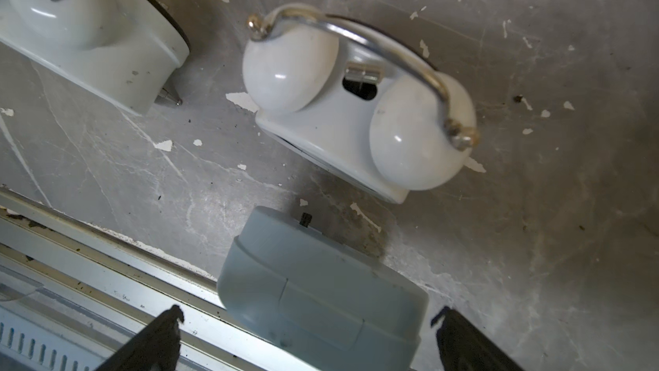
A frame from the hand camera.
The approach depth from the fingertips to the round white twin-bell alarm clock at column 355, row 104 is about 3.0 cm.
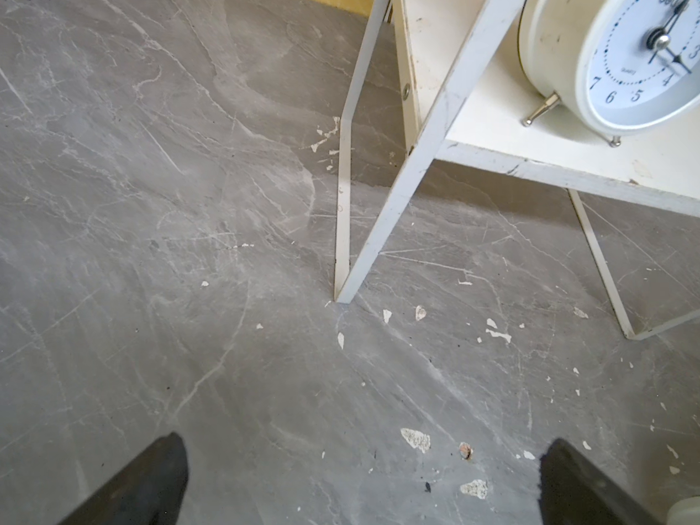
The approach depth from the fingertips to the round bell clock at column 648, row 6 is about 11.0 cm.
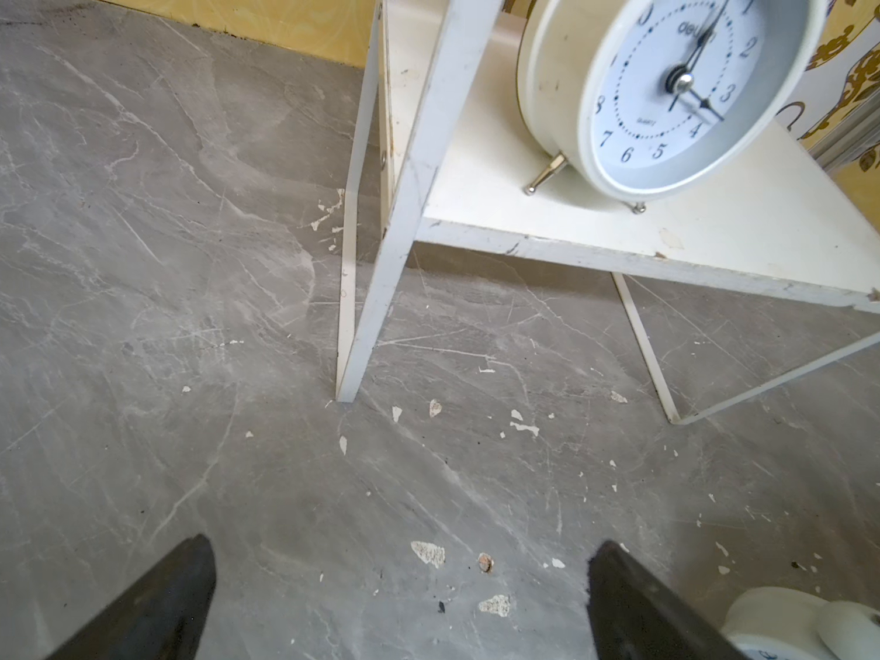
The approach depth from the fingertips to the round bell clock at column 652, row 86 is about 9.3 cm.
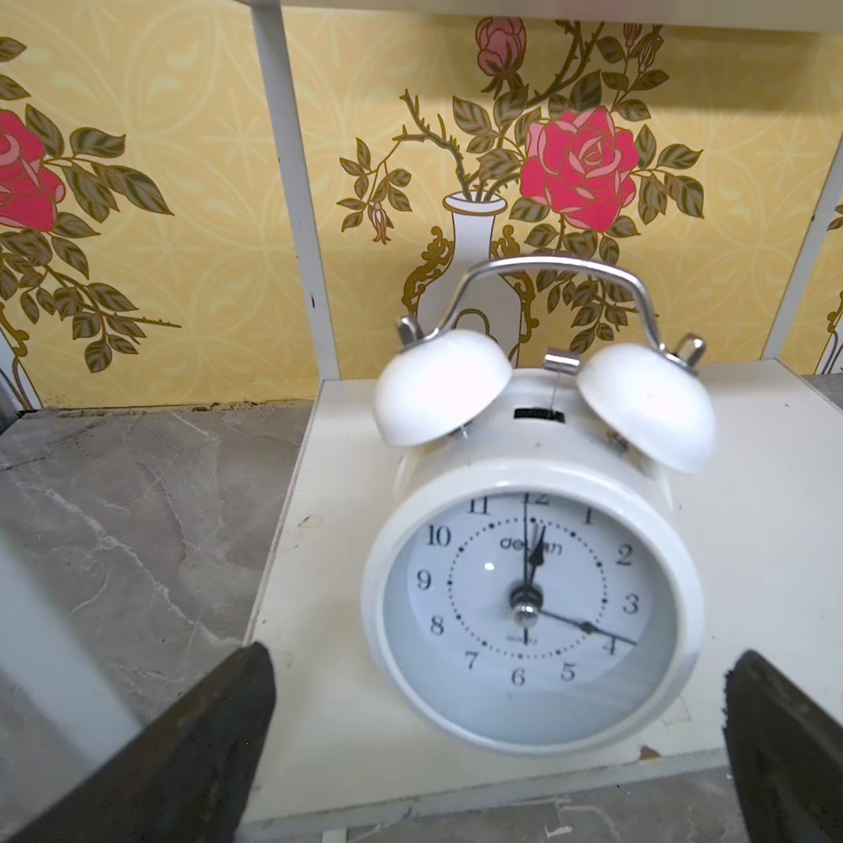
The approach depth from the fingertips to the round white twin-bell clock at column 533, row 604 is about 2.3 cm.
